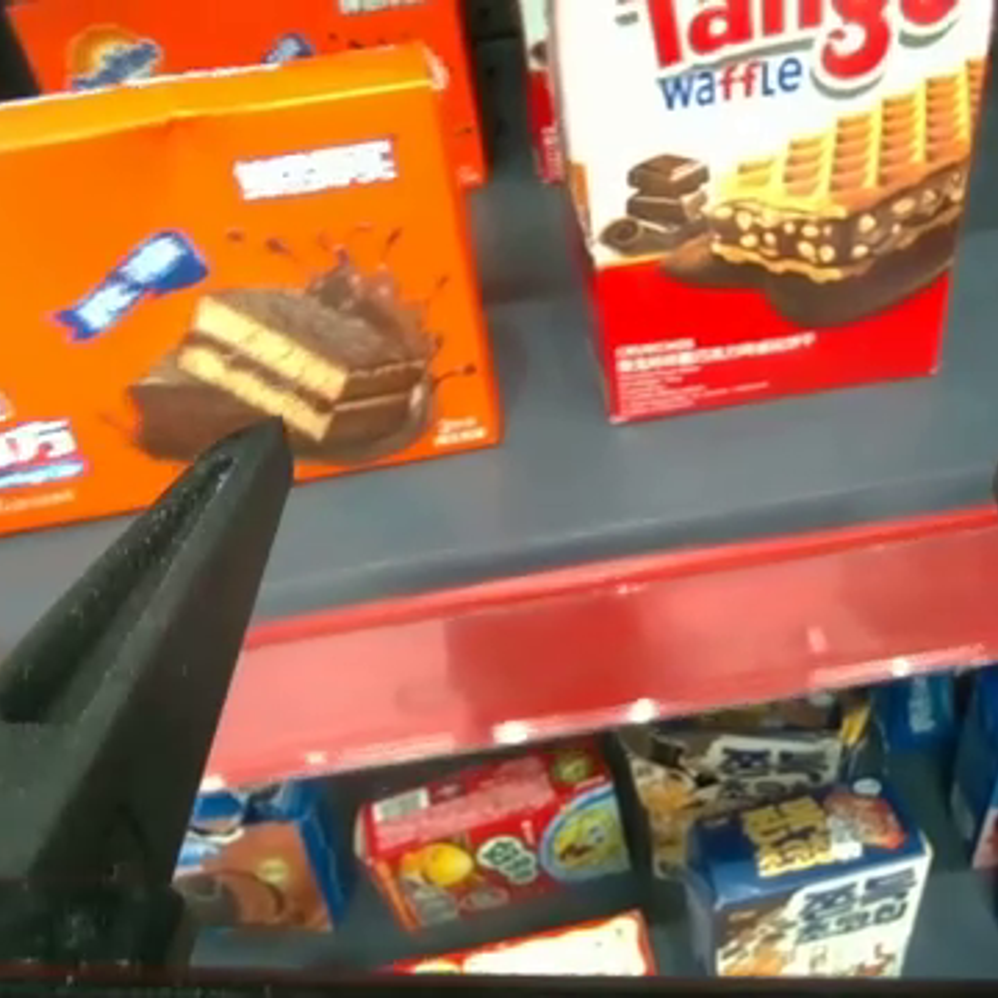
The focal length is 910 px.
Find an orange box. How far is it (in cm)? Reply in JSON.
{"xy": [101, 278], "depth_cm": 20.7}
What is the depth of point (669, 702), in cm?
21.9
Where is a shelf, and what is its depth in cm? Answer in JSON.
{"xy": [600, 625], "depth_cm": 21.4}
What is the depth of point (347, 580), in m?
0.219
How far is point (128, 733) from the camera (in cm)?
8.2
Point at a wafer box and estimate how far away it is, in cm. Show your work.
Location: (777, 192)
Edge pixels: (578, 210), (963, 210)
Apparent size = 963 − 578 = 385 px
Real size ≈ 9.9 cm
Depth = focal length × real size / apparent size = 910 × 9.9 / 385 = 23.4 cm
